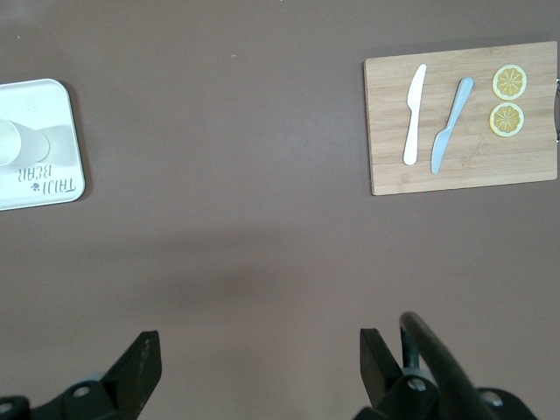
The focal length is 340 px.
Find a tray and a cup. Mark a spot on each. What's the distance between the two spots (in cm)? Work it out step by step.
Tray: pixel (44, 188), depth ≈ 62.1 cm
Cup: pixel (17, 139), depth ≈ 53.5 cm
Difference across the image ≈ 7.5 cm
Depth difference = 62.1 - 53.5 = 8.6 cm
Distance = √(difference across the image² + depth difference²) = √(7.5² + 8.6²) = 11.4 cm
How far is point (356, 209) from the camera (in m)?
0.619
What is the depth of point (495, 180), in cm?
60.3
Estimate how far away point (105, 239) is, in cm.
63.1
